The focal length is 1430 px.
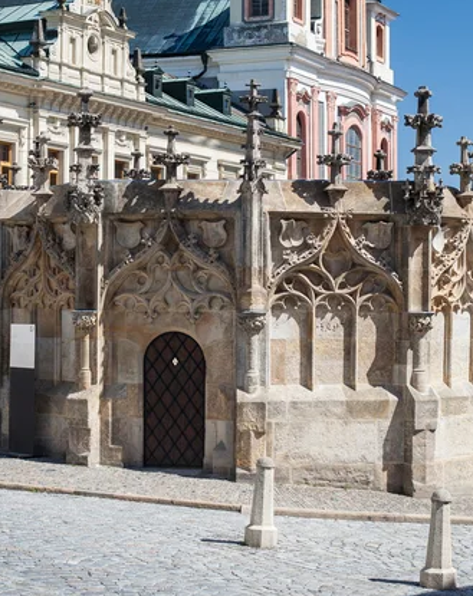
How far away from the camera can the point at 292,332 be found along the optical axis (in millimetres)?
21454

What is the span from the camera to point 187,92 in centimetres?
5899

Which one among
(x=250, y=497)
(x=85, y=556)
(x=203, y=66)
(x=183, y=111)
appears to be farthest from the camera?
(x=203, y=66)

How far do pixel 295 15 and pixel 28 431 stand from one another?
46127mm

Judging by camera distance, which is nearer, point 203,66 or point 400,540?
point 400,540

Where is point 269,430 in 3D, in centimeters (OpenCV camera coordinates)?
(49, 194, 2106)

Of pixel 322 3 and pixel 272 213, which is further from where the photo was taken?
pixel 322 3

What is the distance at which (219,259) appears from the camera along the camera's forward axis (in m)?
21.5

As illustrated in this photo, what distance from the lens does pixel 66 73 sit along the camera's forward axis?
50.4 metres

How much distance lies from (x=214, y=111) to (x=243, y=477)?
135ft

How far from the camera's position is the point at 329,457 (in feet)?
70.0

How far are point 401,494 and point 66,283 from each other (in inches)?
244

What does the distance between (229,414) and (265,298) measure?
1845mm

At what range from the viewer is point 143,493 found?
19.6 m

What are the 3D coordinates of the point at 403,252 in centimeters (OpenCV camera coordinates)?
(252, -70, 2161)

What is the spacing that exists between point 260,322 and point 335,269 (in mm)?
1524

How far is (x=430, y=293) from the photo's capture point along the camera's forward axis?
71.1 ft

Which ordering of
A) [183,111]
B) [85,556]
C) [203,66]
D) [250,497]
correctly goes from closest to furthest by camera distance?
[85,556], [250,497], [183,111], [203,66]

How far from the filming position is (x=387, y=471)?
70.5ft

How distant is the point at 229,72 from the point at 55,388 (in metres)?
45.5

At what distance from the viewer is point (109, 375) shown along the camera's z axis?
22.4 metres

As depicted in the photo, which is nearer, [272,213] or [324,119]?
[272,213]

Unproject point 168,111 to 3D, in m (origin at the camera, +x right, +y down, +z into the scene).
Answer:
(-2.64, -7.29, 55.62)
